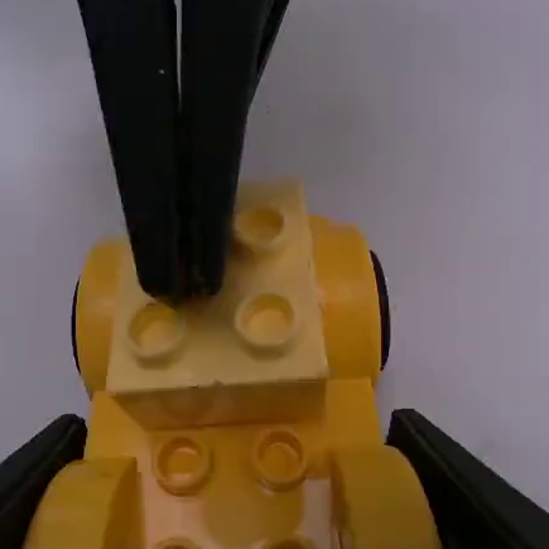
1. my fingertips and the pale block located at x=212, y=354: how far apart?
1.2 inches
